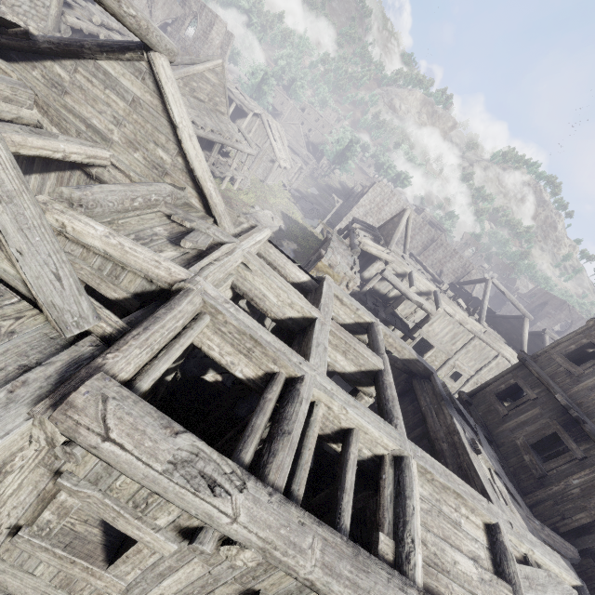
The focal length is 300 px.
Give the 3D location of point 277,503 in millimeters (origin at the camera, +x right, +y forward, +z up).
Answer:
(-198, 2945, -2039)

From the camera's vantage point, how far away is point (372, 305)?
1958 cm

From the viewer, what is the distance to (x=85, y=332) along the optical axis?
3.55 meters

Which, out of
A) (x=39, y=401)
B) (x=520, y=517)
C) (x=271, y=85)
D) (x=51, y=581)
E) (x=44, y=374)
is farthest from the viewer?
(x=271, y=85)

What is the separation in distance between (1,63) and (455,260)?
1499 inches

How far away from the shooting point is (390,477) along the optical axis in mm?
4715

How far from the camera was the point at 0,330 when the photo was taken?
9.70 feet

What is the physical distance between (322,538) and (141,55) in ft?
30.7

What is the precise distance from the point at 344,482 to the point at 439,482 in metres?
2.05

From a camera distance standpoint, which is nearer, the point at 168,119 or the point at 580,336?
the point at 168,119

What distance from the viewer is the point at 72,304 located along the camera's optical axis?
3244 mm

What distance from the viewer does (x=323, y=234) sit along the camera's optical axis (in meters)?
38.0

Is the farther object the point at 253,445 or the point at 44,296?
the point at 253,445

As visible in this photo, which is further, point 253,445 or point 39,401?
point 253,445

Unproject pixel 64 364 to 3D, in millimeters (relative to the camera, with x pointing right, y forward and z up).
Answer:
(-2345, 2996, -679)

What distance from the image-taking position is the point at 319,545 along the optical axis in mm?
2941

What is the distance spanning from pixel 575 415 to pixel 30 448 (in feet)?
41.4

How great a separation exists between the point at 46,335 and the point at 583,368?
14265 millimetres

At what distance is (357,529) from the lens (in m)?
7.84

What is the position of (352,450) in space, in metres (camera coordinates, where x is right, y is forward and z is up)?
(0.85, 4.60, -2.36)

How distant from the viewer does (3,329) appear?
2.98 meters

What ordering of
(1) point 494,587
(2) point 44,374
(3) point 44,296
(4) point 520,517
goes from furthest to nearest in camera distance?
(4) point 520,517
(1) point 494,587
(3) point 44,296
(2) point 44,374

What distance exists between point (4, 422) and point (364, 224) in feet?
94.6
